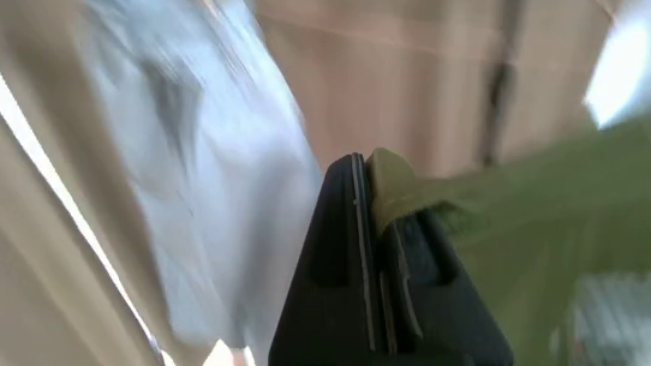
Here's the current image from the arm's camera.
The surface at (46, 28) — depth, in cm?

45.1 centimeters.

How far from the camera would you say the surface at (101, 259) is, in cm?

63.0 centimeters.

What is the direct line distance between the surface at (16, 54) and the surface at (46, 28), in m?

0.044 meters.

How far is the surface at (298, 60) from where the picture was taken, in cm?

59.8 centimeters.

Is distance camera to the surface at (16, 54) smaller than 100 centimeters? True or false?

True.

